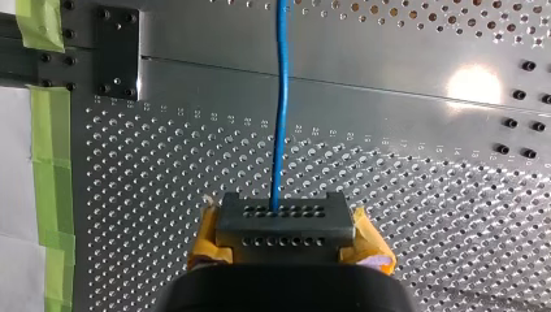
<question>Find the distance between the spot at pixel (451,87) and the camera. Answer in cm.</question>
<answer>42.2 cm</answer>
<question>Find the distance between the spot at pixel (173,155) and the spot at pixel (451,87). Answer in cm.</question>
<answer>32.6 cm</answer>
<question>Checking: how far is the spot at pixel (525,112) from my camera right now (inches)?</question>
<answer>16.6 in</answer>
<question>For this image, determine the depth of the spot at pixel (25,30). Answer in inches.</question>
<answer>17.5 in</answer>
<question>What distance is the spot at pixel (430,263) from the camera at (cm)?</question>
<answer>48.3 cm</answer>
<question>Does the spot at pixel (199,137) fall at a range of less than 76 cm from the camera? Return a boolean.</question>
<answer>true</answer>
